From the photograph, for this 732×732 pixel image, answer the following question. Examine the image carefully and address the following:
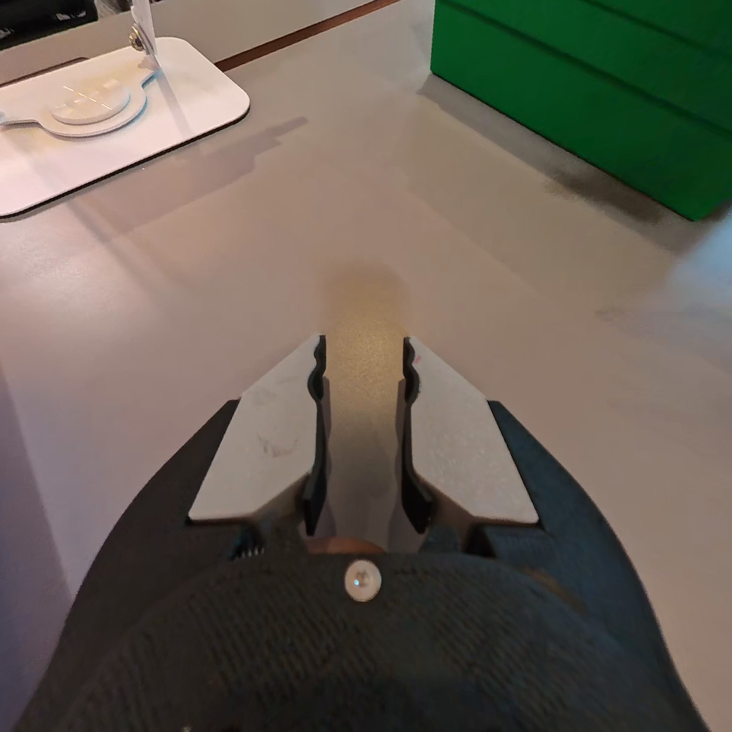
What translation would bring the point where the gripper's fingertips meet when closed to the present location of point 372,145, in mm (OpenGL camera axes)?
(6, 169, -102)

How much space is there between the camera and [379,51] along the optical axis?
0.312 m

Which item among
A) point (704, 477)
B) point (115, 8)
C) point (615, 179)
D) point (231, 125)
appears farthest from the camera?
point (115, 8)

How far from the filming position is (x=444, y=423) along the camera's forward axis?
0.086 meters

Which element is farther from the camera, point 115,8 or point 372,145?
point 115,8

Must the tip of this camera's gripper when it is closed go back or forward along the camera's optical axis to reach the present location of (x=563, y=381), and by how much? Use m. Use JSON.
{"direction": "forward", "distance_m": 0.020}

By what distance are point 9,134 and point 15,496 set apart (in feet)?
0.973

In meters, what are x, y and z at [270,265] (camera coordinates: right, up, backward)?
(-0.064, 0.067, -0.204)

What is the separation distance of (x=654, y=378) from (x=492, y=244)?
124 mm

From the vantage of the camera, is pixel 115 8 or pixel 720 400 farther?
pixel 115 8

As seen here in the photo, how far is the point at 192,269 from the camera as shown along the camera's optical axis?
20.3 centimetres

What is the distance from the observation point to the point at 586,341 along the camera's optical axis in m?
0.183

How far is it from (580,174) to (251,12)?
0.397 meters

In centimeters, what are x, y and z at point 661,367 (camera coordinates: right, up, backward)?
(16.9, -0.1, -17.6)

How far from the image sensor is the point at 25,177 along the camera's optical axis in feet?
0.756

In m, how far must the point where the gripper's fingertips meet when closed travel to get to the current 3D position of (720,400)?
0.198

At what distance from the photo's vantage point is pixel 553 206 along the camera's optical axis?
22.7 cm

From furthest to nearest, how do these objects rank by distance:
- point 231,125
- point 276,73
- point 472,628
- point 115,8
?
point 115,8 > point 276,73 > point 231,125 > point 472,628

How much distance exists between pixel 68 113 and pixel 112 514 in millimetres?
316

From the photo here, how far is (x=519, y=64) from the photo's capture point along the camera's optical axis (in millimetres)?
237

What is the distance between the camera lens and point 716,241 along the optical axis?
214 mm

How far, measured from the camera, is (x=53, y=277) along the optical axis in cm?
19.9

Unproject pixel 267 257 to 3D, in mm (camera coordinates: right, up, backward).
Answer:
(-67, 74, -207)

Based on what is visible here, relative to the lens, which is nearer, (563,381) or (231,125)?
(563,381)

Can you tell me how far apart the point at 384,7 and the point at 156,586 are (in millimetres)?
541

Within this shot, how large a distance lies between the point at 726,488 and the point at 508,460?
6.49 inches

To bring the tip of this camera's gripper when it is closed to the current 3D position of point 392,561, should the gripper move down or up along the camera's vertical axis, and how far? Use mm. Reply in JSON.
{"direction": "down", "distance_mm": 48}
